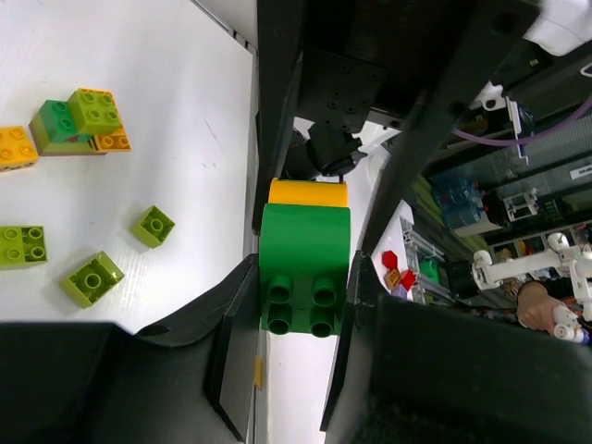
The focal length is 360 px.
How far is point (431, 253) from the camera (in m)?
1.04
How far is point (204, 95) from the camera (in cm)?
53.5
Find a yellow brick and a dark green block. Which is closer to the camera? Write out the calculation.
Yellow brick: pixel (17, 150), depth ≈ 30.3 cm
Dark green block: pixel (302, 240), depth ≈ 12.9 cm
Compare the depths: 12.9 < 30.3
Closer: dark green block
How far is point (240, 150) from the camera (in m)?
0.56
